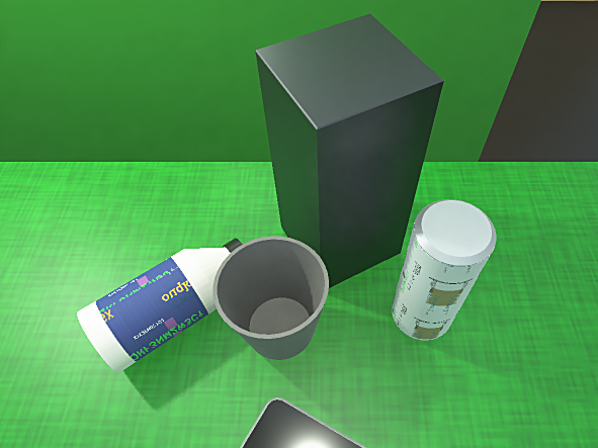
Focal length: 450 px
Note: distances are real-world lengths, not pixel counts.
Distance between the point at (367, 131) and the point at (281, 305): 0.191 m
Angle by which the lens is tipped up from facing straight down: 36 deg
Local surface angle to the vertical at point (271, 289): 10 deg
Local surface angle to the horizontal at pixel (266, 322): 0 deg
